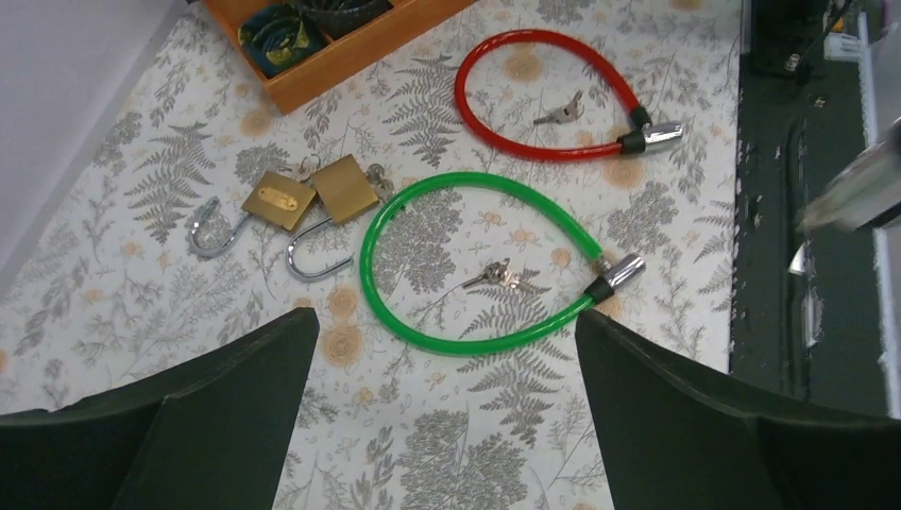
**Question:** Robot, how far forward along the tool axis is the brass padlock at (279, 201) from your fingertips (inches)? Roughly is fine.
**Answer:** 10 inches

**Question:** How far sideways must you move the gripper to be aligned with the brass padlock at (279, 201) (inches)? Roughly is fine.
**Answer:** left by 7 inches

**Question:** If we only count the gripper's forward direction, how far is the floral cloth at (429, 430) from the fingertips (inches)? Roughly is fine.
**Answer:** 2 inches

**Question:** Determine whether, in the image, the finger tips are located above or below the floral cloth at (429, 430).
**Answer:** above

